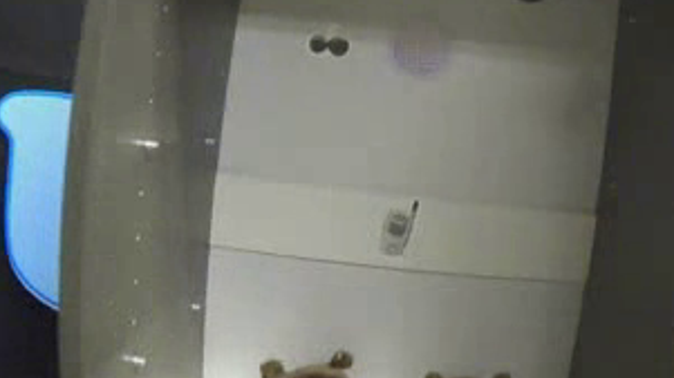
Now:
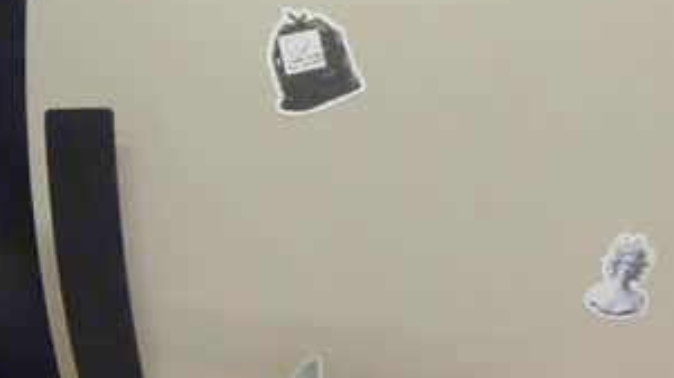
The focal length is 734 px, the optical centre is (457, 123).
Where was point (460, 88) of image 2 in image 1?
moved
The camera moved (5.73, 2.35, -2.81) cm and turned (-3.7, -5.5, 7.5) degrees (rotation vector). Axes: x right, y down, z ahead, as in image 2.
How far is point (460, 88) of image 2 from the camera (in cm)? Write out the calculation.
Match in image 1: it moved, so can't triangulate
Depth ≈ 28.6 cm
